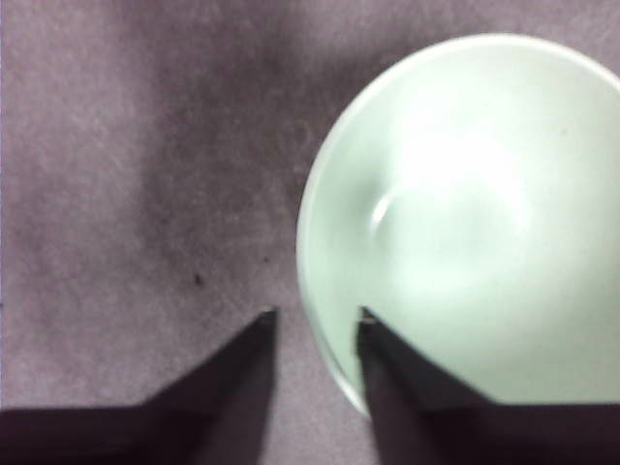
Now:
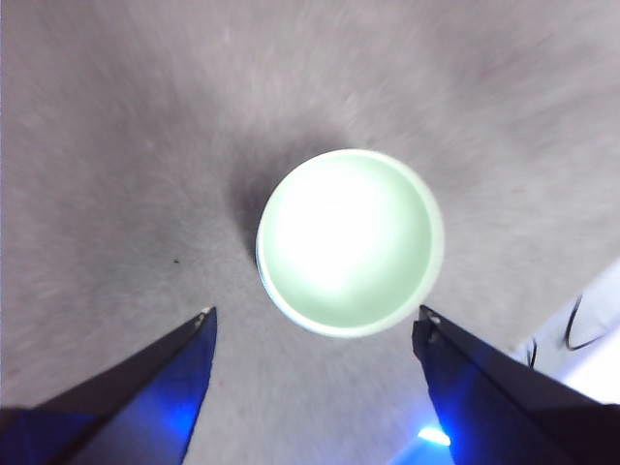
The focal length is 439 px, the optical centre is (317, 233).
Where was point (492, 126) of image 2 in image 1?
out of view
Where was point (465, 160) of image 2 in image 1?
out of view
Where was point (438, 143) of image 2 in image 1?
out of view
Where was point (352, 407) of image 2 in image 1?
out of view
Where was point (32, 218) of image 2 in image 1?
[329, 22]
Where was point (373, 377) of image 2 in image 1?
out of view
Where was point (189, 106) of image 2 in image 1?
out of view
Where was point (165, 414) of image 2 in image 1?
on the gripper
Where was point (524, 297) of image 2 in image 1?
out of view
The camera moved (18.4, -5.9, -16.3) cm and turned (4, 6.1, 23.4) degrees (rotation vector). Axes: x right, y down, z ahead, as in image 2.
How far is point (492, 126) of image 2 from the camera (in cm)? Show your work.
Match in image 1: out of view, so can't triangulate
Depth by eye ≈ 48.2 cm
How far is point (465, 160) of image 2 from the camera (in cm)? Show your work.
Match in image 1: out of view, so can't triangulate
Depth by eye ≈ 46.7 cm
